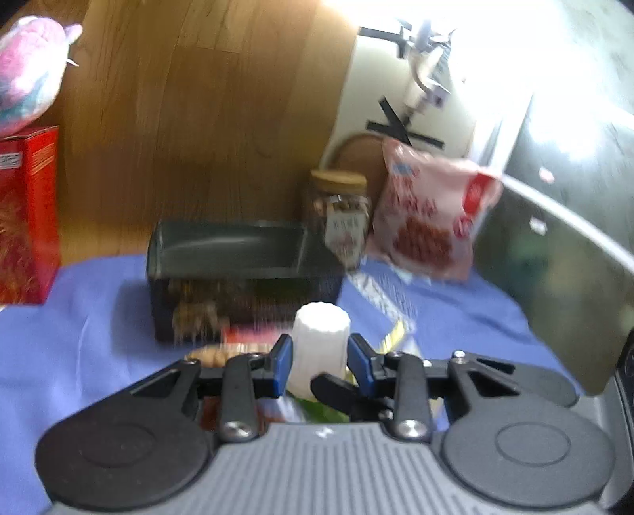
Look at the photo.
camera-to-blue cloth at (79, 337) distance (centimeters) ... 21
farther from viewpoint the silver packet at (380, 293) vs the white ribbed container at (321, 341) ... silver packet
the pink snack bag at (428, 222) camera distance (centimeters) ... 49
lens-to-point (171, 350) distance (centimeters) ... 26
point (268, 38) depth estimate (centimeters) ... 30
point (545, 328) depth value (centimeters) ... 51
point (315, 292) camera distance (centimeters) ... 31
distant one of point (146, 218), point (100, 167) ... point (146, 218)
